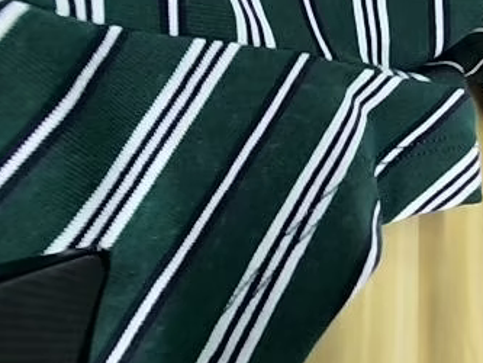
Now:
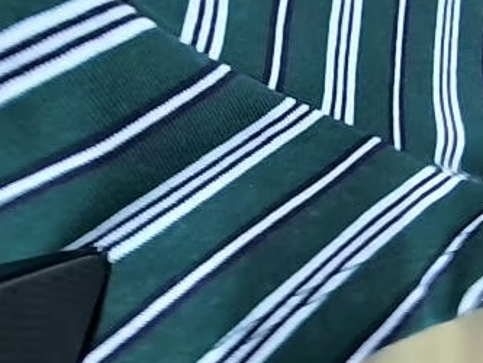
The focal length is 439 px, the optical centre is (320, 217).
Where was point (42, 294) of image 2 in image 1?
on the gripper
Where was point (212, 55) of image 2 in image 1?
moved
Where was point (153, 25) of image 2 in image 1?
moved
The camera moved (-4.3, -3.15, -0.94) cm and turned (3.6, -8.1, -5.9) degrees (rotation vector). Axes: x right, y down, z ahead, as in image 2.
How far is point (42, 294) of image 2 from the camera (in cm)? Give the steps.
In image 1: it moves with the camera, so can't triangulate
Depth: about 7.1 cm
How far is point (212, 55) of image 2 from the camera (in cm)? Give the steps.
In image 1: it moved, so can't triangulate
Depth: about 10.6 cm
